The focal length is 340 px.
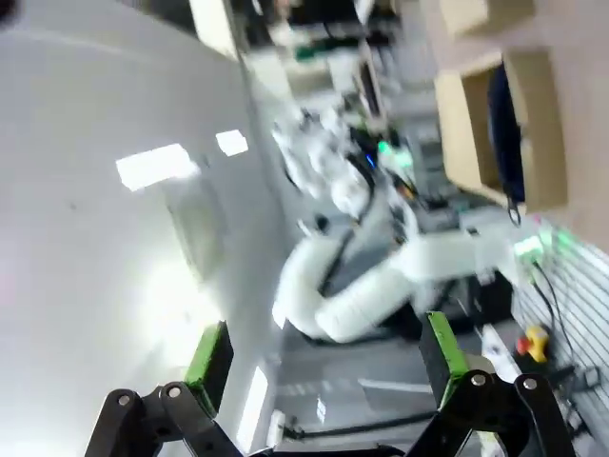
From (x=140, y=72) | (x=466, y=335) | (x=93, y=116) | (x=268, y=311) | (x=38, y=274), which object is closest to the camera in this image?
(x=38, y=274)

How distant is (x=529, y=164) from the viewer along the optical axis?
0.421 meters

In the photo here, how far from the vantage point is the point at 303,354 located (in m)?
4.077

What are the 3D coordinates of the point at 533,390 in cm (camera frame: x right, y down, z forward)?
(6.9, 4.7, 8.1)

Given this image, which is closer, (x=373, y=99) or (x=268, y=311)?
(x=373, y=99)

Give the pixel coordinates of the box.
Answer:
(538, 133)

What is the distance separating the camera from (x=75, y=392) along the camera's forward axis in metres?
1.381

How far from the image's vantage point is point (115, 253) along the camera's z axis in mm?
1947

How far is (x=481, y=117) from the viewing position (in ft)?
1.889

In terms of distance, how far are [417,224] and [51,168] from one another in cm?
253.5

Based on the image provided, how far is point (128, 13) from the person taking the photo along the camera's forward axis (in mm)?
2238

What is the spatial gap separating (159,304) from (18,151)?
140.5cm

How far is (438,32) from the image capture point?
0.769 m

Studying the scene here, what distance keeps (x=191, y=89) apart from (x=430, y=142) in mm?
2445

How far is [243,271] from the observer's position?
3.753 meters

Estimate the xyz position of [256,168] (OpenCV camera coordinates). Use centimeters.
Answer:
(-68.6, -97.3, 484.0)

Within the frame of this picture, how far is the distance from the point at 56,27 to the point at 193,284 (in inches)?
87.89

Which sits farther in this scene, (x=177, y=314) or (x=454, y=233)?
(x=177, y=314)
